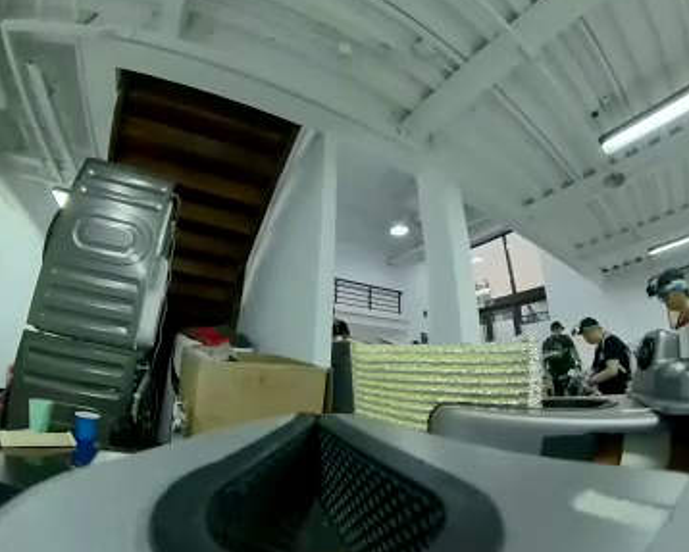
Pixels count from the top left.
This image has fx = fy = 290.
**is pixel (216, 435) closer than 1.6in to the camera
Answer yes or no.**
No

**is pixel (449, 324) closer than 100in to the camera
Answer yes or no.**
Yes

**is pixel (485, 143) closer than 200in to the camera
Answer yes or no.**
Yes

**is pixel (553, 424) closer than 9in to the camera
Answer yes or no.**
Yes

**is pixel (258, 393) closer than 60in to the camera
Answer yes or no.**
Yes

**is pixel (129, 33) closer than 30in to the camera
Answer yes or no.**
No

